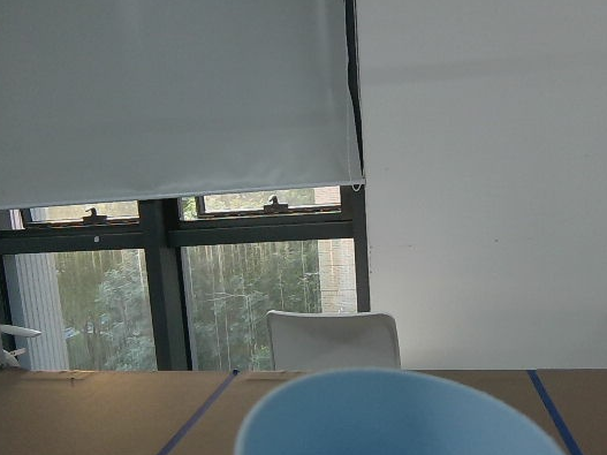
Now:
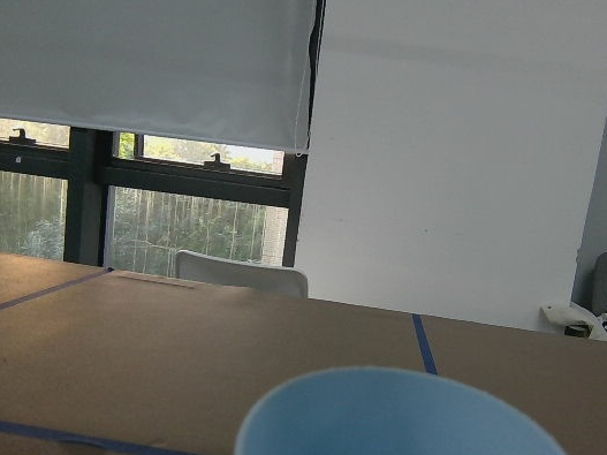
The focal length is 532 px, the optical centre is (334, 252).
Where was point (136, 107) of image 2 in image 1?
[194, 171]
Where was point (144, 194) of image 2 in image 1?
[214, 248]
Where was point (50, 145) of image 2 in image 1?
[120, 218]
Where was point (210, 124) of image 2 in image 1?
[265, 174]
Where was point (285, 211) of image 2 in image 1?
[350, 241]
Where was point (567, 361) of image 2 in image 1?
out of view
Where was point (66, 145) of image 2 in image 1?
[134, 215]
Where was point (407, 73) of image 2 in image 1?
[449, 90]
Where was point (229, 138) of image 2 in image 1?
[286, 183]
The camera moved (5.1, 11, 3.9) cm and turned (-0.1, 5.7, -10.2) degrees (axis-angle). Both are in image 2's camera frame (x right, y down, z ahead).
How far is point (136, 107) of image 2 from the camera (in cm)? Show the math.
Same point in image 1: (194, 171)
Lens distortion: small
With the camera's turn undone = (194, 171) rotated by (0.1, -5.7, 10.2) degrees = (153, 139)
Shift in y = 139 − 107 = 32 px
Pixels from centre = 139 − 252 = -113 px
Depth = (focal length × move down − pixels from centre × move ahead) / shift = (532 × 11 − (-113) × 3.9) / 32 = (5852 − (-440.7)) / 32 = 6292.7 / 32 = 196.6 cm
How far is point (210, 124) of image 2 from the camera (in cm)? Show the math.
Same point in image 1: (265, 174)
Lens distortion: small
With the camera's turn undone = (265, 174) rotated by (0.1, -5.7, 10.2) degrees = (226, 156)
Shift in y = 156 − 124 = 32 px
Pixels from centre = 156 − 252 = -96 px
Depth = (focal length × move down − pixels from centre × move ahead) / shift = (532 × 11 − (-96) × 3.9) / 32 = (5852 − (-374.4)) / 32 = 6226.4 / 32 = 194.6 cm
